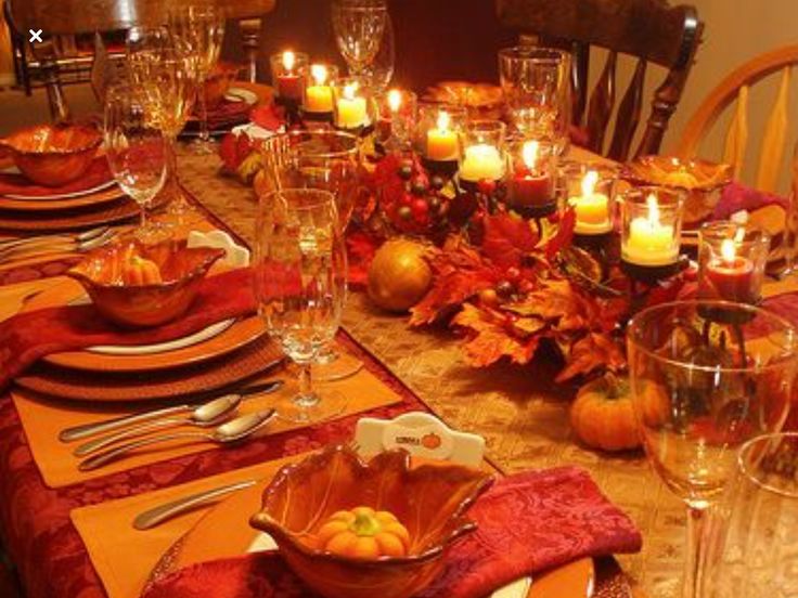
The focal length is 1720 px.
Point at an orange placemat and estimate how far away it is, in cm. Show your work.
Pixel: (73, 415)
Edge pixels: (30, 444), (398, 395)
Span in pixels = √((398 - 30)² + (444 - 395)²) = 371 px
Actual span ≈ 30.1 cm
Depth = focal length × actual span / span in pixels = 1720 × 30.1 / 371 = 139.5 cm
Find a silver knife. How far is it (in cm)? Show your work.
Pixel: (154, 415)
Edge pixels: (59, 437), (282, 382)
Span in pixels = √((282 - 59)² + (437 - 382)²) = 230 px
Actual span ≈ 18.3 cm
Depth = focal length × actual span / span in pixels = 1720 × 18.3 / 230 = 136.9 cm
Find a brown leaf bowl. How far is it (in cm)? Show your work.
Pixel: (146, 295)
Edge pixels: (67, 275), (223, 255)
Span in pixels = √((223 - 67)² + (275 - 255)²) = 157 px
Actual span ≈ 13.6 cm
Depth = focal length × actual span / span in pixels = 1720 × 13.6 / 157 = 149.0 cm
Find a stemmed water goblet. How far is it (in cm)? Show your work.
Pixel: (301, 286)
Edge pixels: (295, 189), (310, 420)
Span in pixels = √((310 - 295)² + (420 - 189)²) = 231 px
Actual span ≈ 18.5 cm
Depth = focal length × actual span / span in pixels = 1720 × 18.5 / 231 = 137.7 cm
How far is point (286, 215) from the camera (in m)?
1.35
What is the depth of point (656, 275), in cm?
139.4
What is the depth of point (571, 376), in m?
1.41
